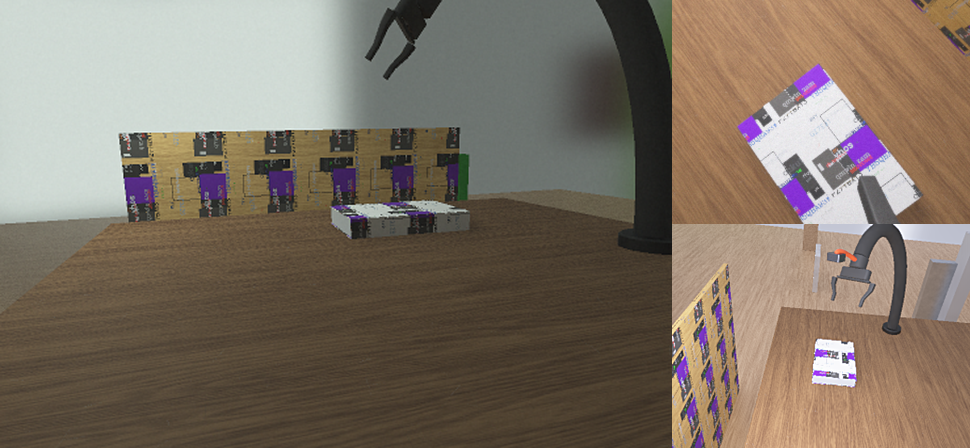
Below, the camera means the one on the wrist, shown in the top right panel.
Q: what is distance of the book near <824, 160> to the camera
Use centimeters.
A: About 39.1 centimeters.
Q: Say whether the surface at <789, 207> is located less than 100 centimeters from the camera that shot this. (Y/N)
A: Y.
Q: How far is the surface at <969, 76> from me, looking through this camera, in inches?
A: About 16.6 inches.
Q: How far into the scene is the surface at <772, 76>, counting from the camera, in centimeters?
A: 42.7 centimeters from the camera.
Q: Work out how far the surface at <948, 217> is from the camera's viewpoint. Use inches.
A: Somewhere near 16.7 inches.
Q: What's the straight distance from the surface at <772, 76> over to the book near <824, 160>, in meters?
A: Best guess: 0.155 meters.
